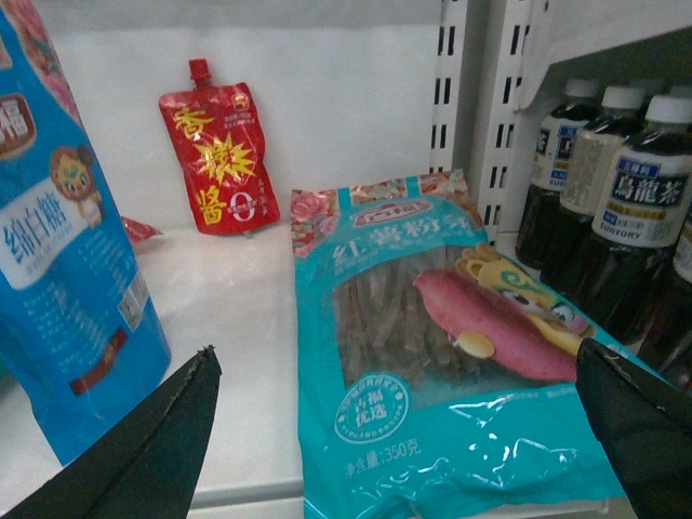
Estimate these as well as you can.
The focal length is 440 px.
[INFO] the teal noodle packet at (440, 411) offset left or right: 3.4 centimeters right.
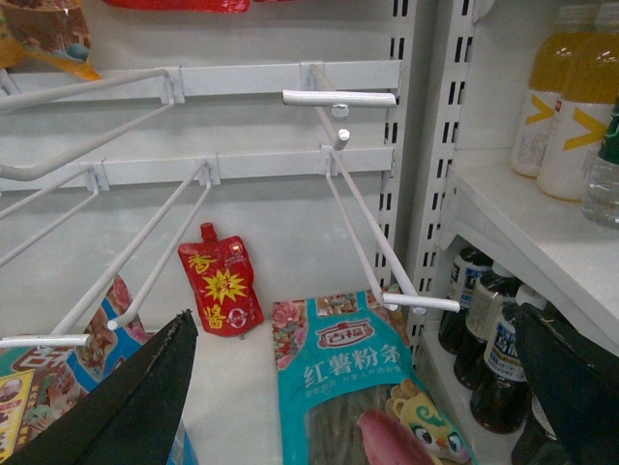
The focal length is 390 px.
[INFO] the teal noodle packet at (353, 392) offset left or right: 3.2 centimeters right.
